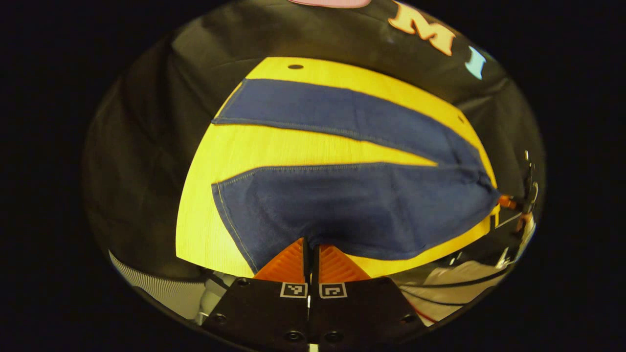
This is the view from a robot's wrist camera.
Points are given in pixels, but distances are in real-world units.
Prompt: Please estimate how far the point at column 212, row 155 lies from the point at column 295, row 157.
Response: 12.6 centimeters

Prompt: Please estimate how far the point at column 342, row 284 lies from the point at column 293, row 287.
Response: 2.6 centimeters

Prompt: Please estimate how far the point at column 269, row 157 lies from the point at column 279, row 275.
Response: 16.7 centimeters

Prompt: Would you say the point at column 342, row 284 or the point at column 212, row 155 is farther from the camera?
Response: the point at column 212, row 155

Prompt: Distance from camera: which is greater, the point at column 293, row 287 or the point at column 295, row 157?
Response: the point at column 295, row 157

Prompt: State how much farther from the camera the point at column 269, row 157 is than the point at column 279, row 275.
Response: 12.7 centimeters

